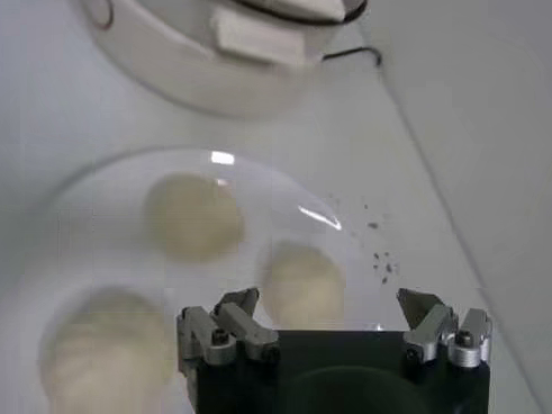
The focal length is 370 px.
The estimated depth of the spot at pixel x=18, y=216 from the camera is 30.6 centimeters.
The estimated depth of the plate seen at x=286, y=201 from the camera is 39.6 centimeters.
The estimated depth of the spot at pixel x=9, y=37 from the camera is 38.1 centimeters.
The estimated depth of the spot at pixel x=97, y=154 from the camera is 35.5 centimeters.
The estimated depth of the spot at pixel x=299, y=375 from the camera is 13.4 centimeters.
